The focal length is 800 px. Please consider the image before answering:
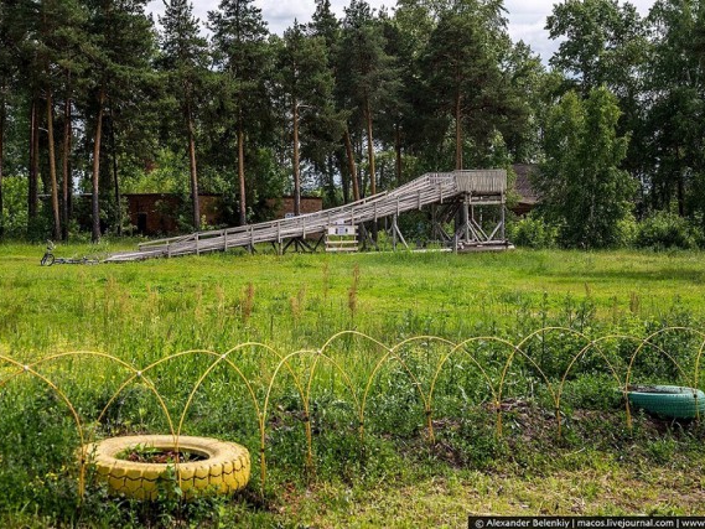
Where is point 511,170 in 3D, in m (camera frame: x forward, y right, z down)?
(51.49, 10.18, -6.05)

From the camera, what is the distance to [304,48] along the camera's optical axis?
133ft

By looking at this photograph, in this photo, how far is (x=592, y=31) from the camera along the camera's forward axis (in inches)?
2279

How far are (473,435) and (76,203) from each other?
4311 centimetres

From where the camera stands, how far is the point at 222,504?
5.55m

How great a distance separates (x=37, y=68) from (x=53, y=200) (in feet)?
20.5

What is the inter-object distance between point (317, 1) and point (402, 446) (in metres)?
44.3

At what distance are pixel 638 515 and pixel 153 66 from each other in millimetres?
40555

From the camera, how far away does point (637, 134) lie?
55832mm

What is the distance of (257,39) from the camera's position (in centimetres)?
4210

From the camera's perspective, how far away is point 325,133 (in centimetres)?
4376

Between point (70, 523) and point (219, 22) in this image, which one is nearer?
point (70, 523)

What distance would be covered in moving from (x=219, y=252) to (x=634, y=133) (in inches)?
1347

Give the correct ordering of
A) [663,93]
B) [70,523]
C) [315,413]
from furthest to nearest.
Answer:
[663,93] → [315,413] → [70,523]

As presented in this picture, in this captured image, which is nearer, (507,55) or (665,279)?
(665,279)

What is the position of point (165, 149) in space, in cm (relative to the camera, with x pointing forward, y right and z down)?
(6069, -1411, -869)

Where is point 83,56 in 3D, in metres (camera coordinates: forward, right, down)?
(36.74, -12.27, -9.50)

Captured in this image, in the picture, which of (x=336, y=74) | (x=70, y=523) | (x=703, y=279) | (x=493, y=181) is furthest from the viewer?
(x=336, y=74)

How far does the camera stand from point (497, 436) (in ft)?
23.6

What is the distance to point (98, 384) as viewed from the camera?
25.1ft

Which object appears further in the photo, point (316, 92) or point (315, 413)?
point (316, 92)

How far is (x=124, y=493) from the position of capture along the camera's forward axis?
5.48m

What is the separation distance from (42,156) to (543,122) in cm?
3574
